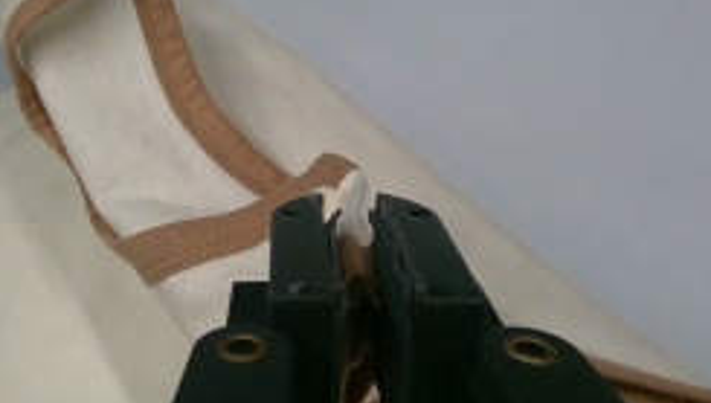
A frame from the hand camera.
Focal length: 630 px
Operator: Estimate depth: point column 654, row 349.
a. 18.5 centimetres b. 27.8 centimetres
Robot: a
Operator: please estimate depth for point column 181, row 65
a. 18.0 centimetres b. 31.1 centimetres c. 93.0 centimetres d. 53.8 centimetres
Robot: a
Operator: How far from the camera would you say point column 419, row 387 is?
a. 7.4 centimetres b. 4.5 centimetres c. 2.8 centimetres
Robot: a
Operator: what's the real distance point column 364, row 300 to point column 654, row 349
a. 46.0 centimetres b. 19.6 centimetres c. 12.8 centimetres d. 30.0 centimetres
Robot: c
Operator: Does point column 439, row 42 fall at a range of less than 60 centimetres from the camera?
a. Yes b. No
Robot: a
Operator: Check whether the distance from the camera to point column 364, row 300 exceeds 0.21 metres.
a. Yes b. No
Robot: b
